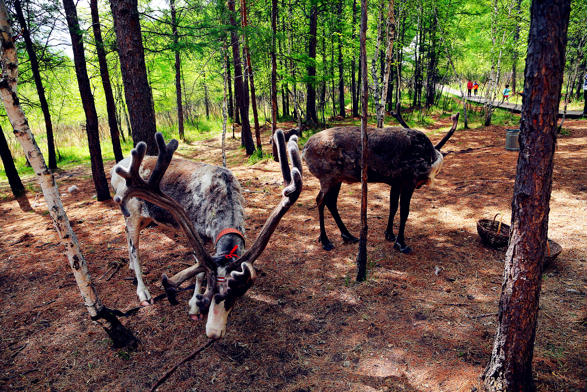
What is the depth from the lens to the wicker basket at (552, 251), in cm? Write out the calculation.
Opposite edges: (551, 239), (544, 268)
Real size across the view ≈ 41.0 cm
Size in the image = √((551 - 544)² + (268 - 239)²) = 30 px
Focal length ≈ 300 px
Depth = focal length · real size / size in the image = 300 · 41.0 / 30 = 410.0 cm
